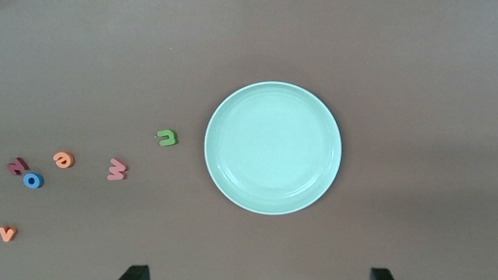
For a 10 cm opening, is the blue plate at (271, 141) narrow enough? No
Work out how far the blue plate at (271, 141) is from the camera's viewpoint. 55.8 cm
